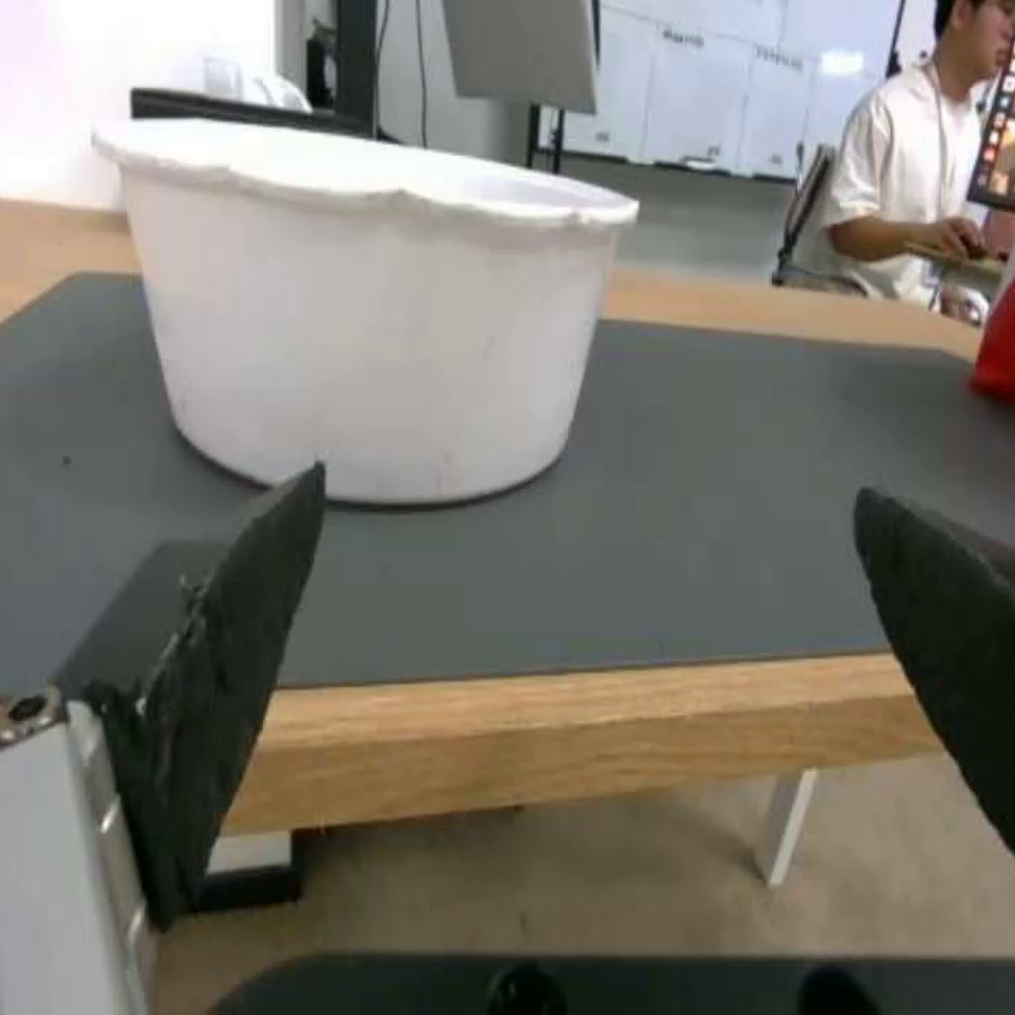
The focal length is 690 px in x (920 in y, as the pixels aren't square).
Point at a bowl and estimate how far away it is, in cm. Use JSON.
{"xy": [365, 308], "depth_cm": 25.8}
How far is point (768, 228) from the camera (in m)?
3.317
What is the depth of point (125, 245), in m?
0.622
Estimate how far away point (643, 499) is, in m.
0.352
